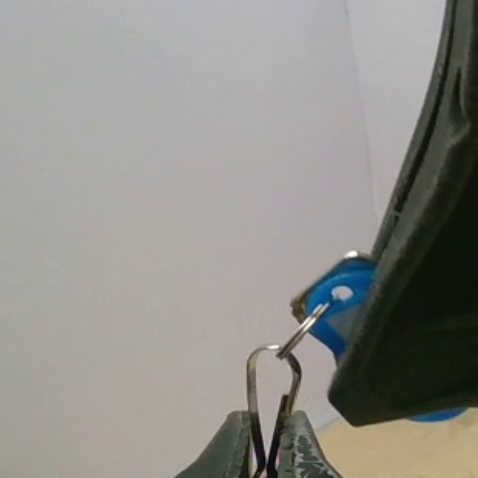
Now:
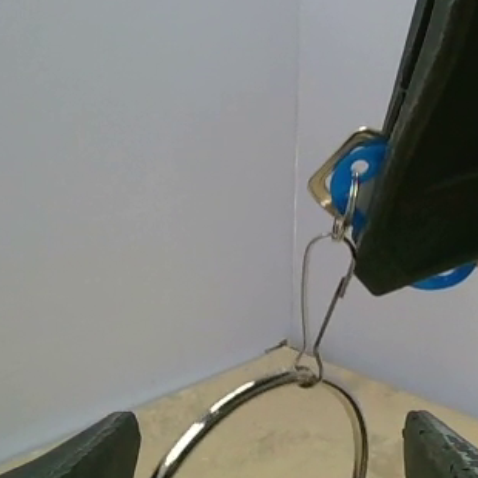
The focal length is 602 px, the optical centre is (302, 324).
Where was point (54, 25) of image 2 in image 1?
[122, 122]
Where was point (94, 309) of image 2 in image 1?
[198, 378]
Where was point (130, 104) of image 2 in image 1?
[202, 178]
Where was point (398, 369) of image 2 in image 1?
out of view
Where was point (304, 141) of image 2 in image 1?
[380, 175]
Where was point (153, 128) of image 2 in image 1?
[228, 196]
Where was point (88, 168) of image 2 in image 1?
[172, 247]
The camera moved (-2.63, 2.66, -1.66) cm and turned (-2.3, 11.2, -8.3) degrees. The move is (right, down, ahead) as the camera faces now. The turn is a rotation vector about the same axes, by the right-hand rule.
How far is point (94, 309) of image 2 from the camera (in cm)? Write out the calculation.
In image 1: (198, 378)
Lens distortion: small
With the camera's turn undone = (198, 378) rotated by (2.3, -11.2, 8.3) degrees = (66, 331)
Shift in x = 66 - 94 = -28 px
Pixels from centre = 66 - 302 = -236 px
Depth = (focal length * move right - pixels from centre * move ahead) / shift = (602 * (-2.63) - (-236) * (-1.66)) / (-28) = (-1583.26 - 391.76) / (-28) = -1975.02 / (-28) = 70.5 cm
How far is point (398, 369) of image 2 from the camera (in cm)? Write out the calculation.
In image 1: out of view, so can't triangulate
Depth ~ 85.9 cm
